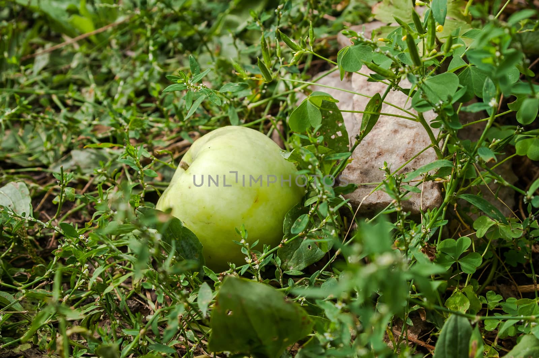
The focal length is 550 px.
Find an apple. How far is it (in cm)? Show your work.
Pixel: (233, 192)
Edges: (203, 254), (267, 137)
Span in pixels = √((267 − 203)² + (254 − 137)²) = 133 px
Real span ≈ 6.6 cm
Distance from the camera = focal length × real span ÷ span in pixels = 550 × 6.6 ÷ 133 = 27.3 cm
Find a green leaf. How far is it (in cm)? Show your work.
Pixel: (173, 235)
Edges: (138, 207), (204, 261)
Span in pixels = √((204 − 138)² + (261 − 207)²) = 85 px
Real span ≈ 4.1 cm
Distance from the camera = focal length × real span ÷ span in pixels = 550 × 4.1 ÷ 85 = 26.5 cm
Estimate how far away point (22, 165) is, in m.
0.361
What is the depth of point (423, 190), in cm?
27.1
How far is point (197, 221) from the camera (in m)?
0.267
